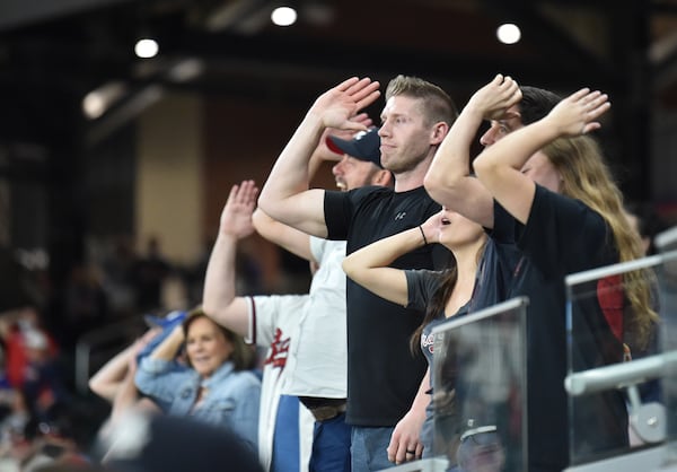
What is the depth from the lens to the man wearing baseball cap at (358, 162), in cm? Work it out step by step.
Edges: (372, 127), (388, 186)
True span across the view ≈ 22.8 cm
Span in the image = sqrt((388 - 372)^2 + (186 - 127)^2) = 61 px
Focal length ≈ 2780 px
Distance = focal length * true span / span in the image = 2780 * 22.8 / 61 = 1039.1 cm
